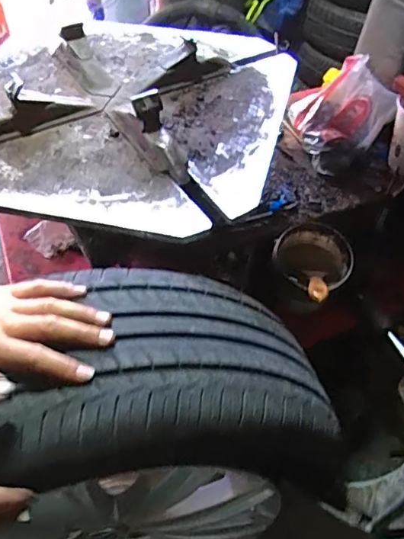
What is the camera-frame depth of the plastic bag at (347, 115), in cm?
97.3
